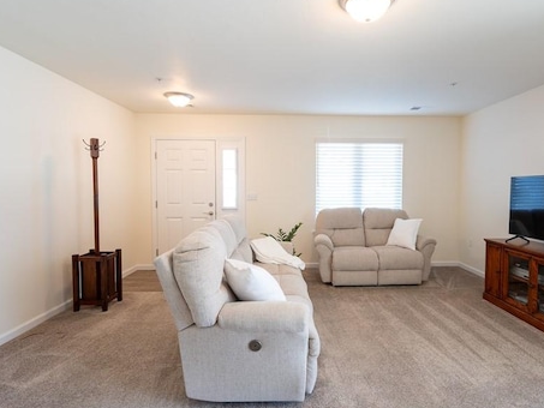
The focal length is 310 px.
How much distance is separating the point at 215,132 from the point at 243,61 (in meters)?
2.27

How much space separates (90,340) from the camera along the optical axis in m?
2.83

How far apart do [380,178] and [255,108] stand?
2278 millimetres

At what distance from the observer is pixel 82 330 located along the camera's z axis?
3026mm

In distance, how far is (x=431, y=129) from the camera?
492cm

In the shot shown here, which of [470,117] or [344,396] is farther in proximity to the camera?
[470,117]

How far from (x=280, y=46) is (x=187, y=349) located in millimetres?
2278

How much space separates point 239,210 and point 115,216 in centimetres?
171

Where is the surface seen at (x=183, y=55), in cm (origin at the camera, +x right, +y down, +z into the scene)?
(-75, -129, 280)

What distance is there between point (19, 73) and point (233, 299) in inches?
109

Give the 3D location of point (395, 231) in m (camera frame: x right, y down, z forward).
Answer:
(1.81, 0.39, 4.39)

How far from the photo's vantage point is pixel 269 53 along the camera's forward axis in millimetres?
2672

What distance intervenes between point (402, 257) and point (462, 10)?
289 centimetres

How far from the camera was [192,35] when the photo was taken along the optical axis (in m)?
2.41

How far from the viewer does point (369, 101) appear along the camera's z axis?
13.3ft

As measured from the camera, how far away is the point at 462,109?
14.4ft

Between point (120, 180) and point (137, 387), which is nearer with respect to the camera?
point (137, 387)

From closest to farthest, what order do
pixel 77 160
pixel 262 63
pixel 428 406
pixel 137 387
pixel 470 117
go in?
pixel 428 406 < pixel 137 387 < pixel 262 63 < pixel 77 160 < pixel 470 117

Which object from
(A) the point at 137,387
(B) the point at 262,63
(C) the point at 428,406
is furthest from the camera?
(B) the point at 262,63

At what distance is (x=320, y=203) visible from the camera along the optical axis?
5081mm

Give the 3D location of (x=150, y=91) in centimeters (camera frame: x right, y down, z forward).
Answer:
(-143, -135, 392)

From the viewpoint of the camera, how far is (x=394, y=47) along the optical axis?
2440 millimetres

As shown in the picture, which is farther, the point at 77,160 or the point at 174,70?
the point at 77,160
